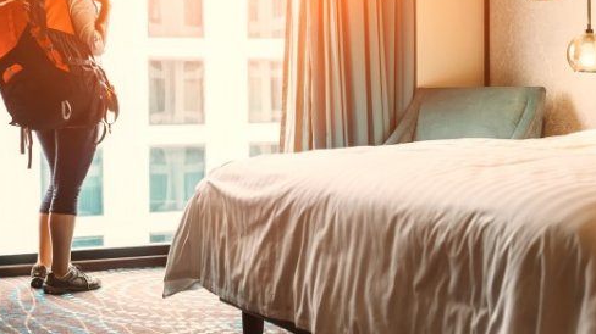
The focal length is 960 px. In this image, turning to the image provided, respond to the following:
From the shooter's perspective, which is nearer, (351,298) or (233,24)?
(351,298)

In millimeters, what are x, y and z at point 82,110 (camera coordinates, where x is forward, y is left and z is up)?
(3769, 849, 224)

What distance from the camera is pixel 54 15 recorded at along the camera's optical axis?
12.2ft

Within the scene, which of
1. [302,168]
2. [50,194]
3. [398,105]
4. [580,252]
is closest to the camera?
[580,252]

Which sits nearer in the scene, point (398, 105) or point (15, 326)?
point (15, 326)

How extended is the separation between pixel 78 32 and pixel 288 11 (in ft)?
4.52

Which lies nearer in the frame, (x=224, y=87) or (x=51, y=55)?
(x=51, y=55)

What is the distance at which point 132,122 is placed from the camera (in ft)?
16.5

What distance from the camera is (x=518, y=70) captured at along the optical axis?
4.97 meters

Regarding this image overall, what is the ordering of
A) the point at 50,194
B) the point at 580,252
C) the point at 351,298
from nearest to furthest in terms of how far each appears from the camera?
the point at 580,252
the point at 351,298
the point at 50,194

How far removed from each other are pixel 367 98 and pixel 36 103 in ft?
6.01

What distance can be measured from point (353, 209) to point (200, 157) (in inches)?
124

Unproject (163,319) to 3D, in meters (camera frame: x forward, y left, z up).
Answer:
(3.46, 0.49, -0.55)

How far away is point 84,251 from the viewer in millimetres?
4552

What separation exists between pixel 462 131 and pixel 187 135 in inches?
58.7

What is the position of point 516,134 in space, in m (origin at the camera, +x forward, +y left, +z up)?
(4.44, -1.00, 0.15)

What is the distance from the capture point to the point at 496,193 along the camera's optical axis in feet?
5.83

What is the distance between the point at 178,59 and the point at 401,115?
1.21 meters

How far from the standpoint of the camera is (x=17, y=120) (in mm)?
3736

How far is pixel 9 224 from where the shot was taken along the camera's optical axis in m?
4.91

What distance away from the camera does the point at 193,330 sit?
328 cm

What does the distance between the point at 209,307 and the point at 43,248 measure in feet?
2.86

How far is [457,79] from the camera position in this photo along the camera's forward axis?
5.20m
